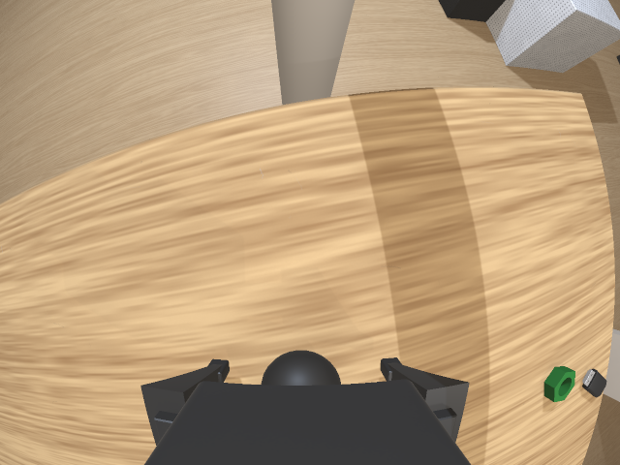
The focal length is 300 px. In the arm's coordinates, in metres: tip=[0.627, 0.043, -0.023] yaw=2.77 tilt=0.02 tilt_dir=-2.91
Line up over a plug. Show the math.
Plug: pixel (594, 383)
Where the gripper would land: (304, 359)
Gap right in the picture ≈ 0.256 m
Gap up in the picture ≈ -0.069 m
Picture right, in the arm's axes = (cos(yaw), sin(yaw)) = (cos(2.77), sin(2.77)) = (-0.932, 0.363)
Picture up, in the arm's axes = (-sin(yaw), cos(yaw)) = (-0.363, -0.932)
Move = gap right × picture right + gap up × picture up = 0.256 × (-0.932, 0.363) + (-0.069) × (-0.363, -0.932) = (-0.214, 0.157) m
Target = tip + move = (0.627, 0.043) + (-0.214, 0.157) = (0.413, 0.200) m
Distance to move = √((-0.214)² + 0.157²) = 0.265 m
Already lined up (within 0.02 m)? 0.265 ≥ 0.02, so no
